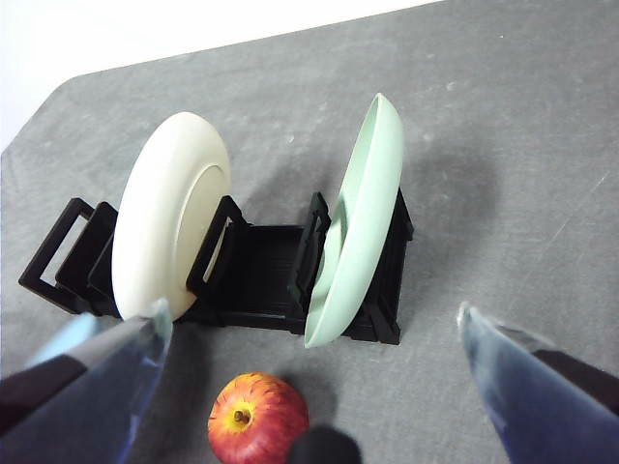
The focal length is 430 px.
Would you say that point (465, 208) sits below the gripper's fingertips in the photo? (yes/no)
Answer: No.
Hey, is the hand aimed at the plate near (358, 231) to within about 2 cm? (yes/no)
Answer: no
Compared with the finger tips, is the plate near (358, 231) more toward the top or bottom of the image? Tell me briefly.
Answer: The plate near (358, 231) is nearer the top of the image than the finger tips.
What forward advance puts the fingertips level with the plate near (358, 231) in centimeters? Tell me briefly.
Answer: To be level with the plate near (358, 231), the gripper must still advance 11.8 cm.
